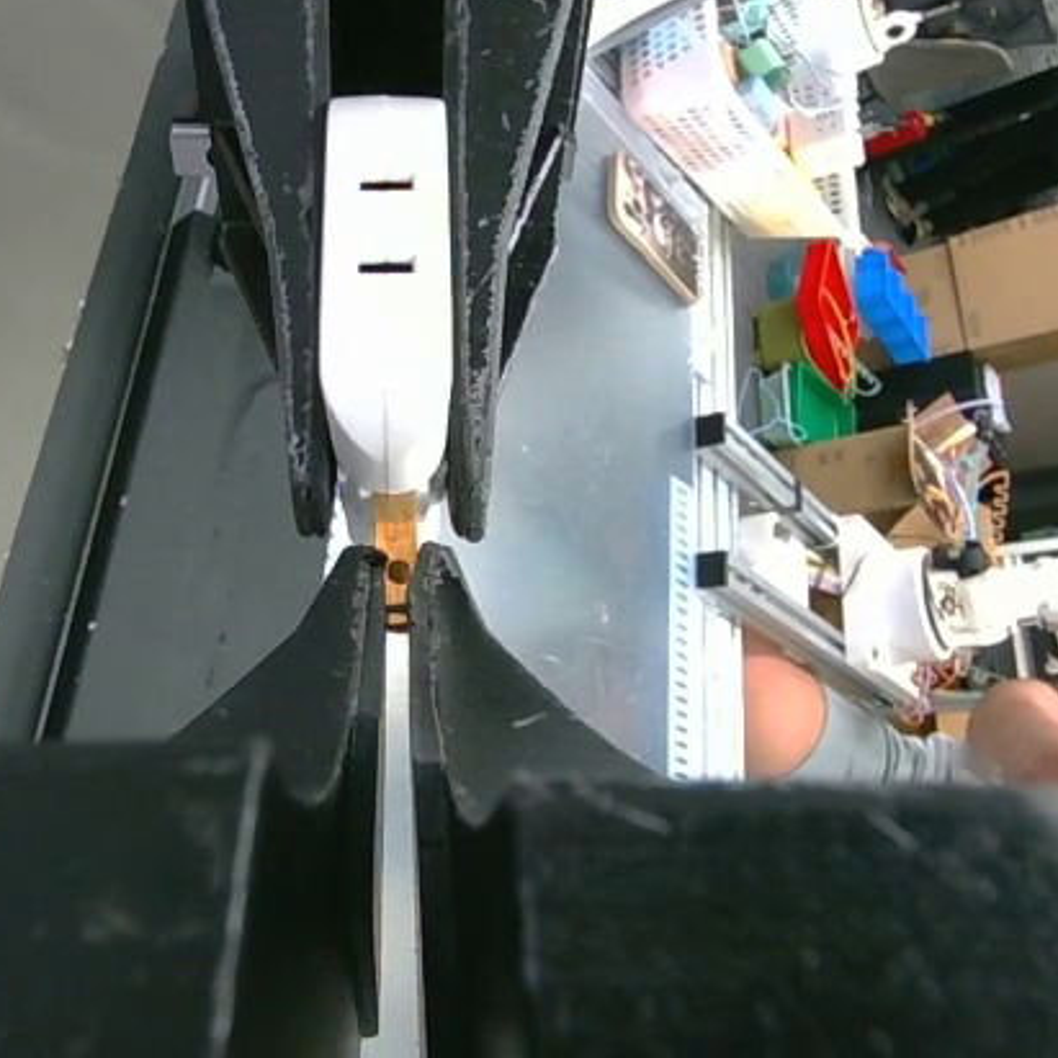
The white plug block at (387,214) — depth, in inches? 5.3
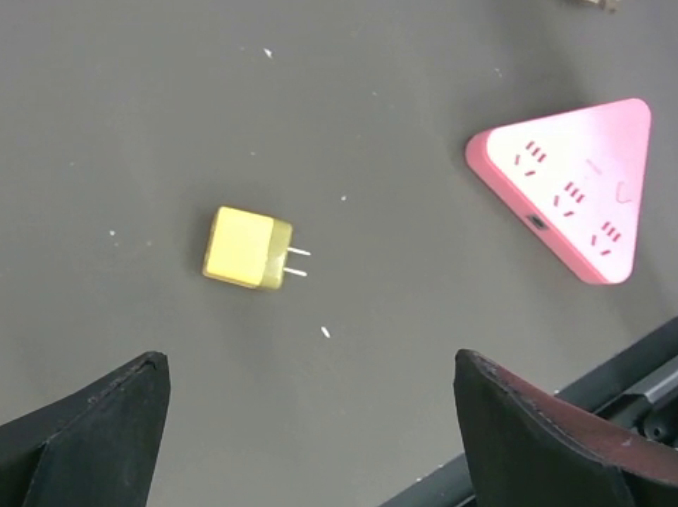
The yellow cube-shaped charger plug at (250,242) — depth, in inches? 12.5
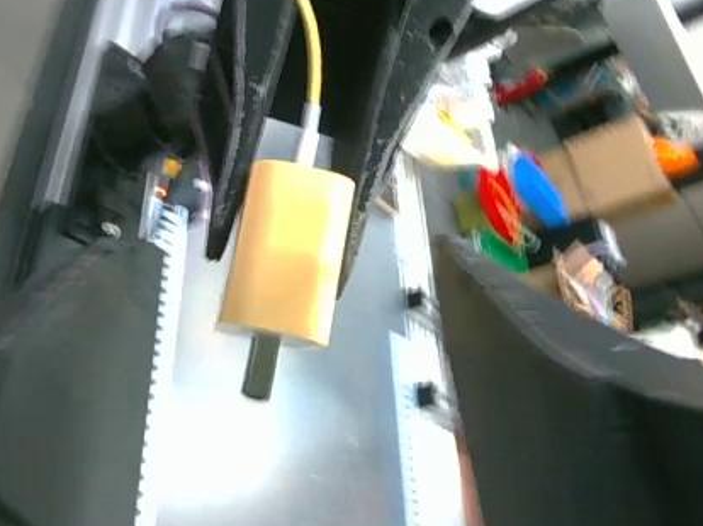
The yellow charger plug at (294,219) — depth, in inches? 6.4
